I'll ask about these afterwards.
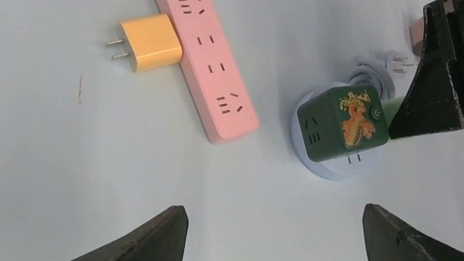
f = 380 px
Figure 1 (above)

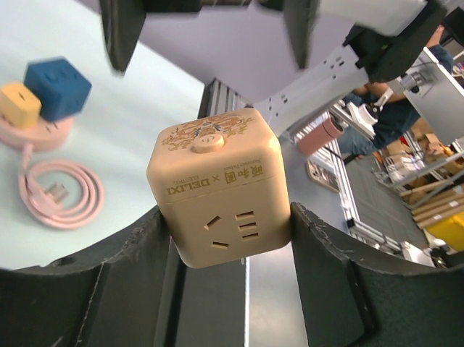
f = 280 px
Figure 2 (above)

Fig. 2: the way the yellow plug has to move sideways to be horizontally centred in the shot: right.
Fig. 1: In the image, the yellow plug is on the left.
